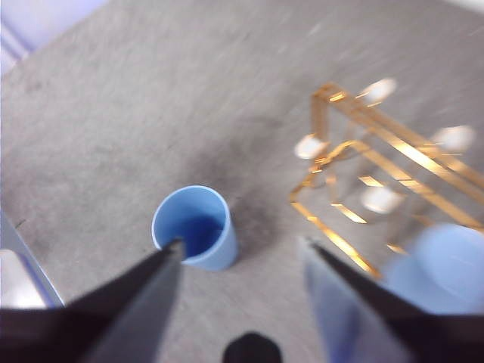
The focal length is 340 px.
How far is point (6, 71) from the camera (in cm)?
67.6
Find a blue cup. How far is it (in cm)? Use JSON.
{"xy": [193, 213], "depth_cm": 41.2}
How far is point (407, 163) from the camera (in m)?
0.46
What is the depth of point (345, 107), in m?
0.32
